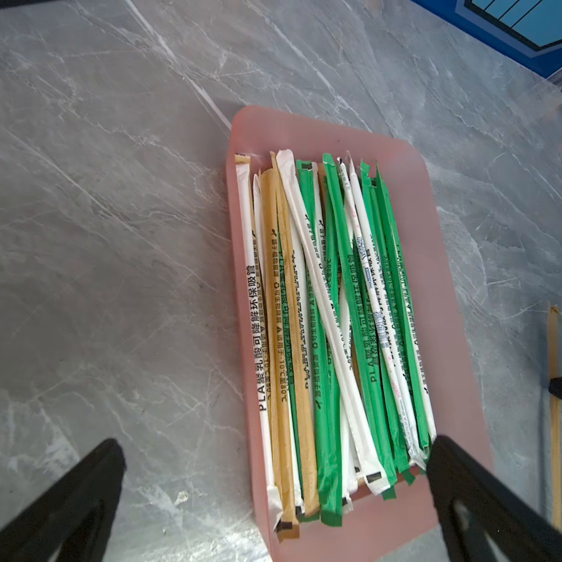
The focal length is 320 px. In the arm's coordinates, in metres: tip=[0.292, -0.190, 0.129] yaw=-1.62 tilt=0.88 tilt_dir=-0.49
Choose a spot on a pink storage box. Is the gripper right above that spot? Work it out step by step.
Pink storage box: at (383, 523)
Where the gripper would land: (196, 418)
Gap right in the picture ≈ 0.127 m
Gap up in the picture ≈ -0.068 m
Picture right, in the arm's axes = (cos(yaw), sin(yaw)) = (cos(-1.62), sin(-1.62)) = (-0.049, -0.999)
Picture up, in the arm's axes = (-sin(yaw), cos(yaw)) = (0.999, -0.049)
Move = gap right × picture right + gap up × picture up = 0.127 × (-0.049, -0.999) + (-0.068) × (0.999, -0.049) = (-0.074, -0.124) m
New position = tip + move = (0.292, -0.190) + (-0.074, -0.124) = (0.218, -0.314) m
Distance to move = √((-0.074)² + (-0.124)²) = 0.144 m
Lined up (within 0.02 m)? 0.144 ≥ 0.02, so no
